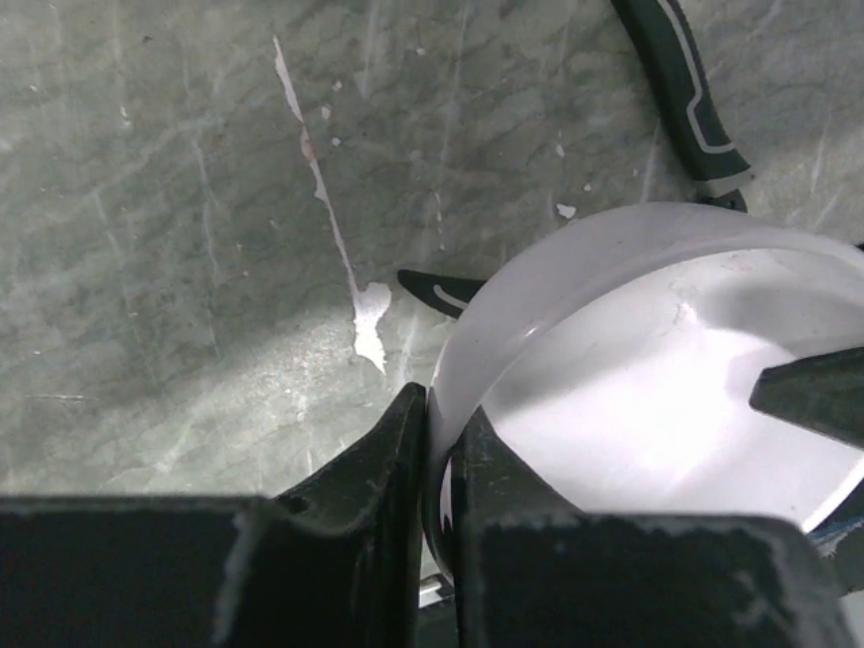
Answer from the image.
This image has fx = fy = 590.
L/R of the plain white ceramic bowl at 618,336 w.r.t. gripper	Right
